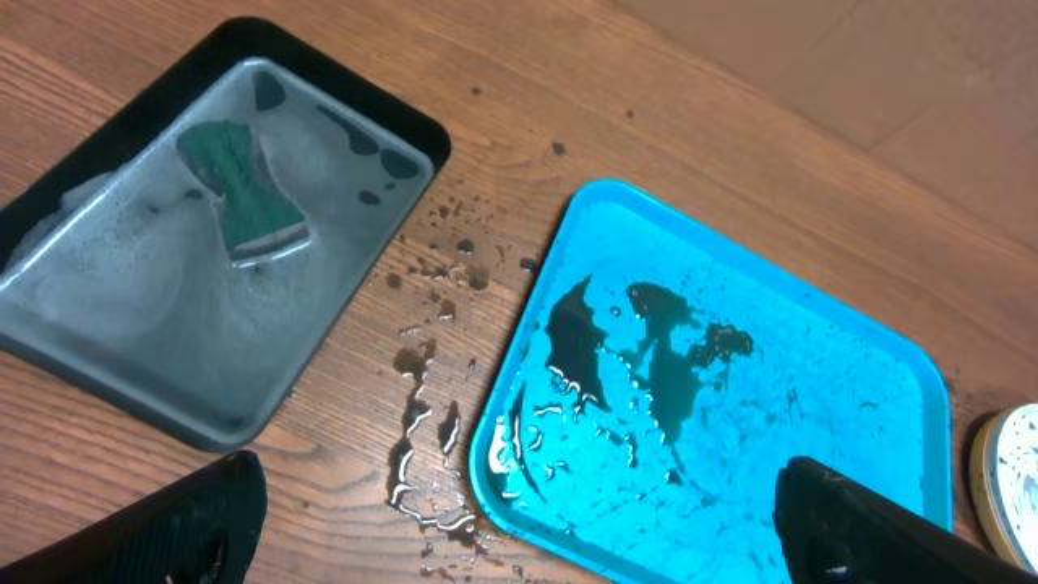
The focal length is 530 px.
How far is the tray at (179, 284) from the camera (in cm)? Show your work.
Real span ≈ 27.0 cm
Opposite edges: (86, 388), (316, 50)
Span in pixels = √((316 − 86)² + (388 − 50)²) = 409 px
Depth = focal length × real span ÷ span in pixels = 530 × 27.0 ÷ 409 = 35.0 cm
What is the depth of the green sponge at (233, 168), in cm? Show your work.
Real span ≈ 9.7 cm
Opposite edges: (211, 122), (275, 253)
Span in pixels = √((275 − 211)² + (253 − 122)²) = 146 px
Depth = focal length × real span ÷ span in pixels = 530 × 9.7 ÷ 146 = 35.2 cm
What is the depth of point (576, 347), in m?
0.41
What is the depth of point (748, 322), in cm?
46.9
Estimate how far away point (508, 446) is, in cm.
36.6
